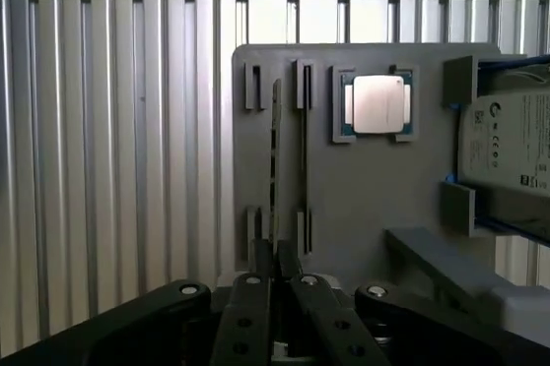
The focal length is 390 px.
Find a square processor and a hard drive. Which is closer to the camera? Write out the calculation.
Square processor: at (378, 104), depth ≈ 28.4 cm
Hard drive: at (516, 140), depth ≈ 23.5 cm
Comparison: 23.5 < 28.4
Answer: hard drive
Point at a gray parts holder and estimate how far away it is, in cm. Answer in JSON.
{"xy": [359, 195], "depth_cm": 30.0}
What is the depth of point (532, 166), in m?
0.223
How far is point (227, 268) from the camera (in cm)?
30.9
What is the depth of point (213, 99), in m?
0.303
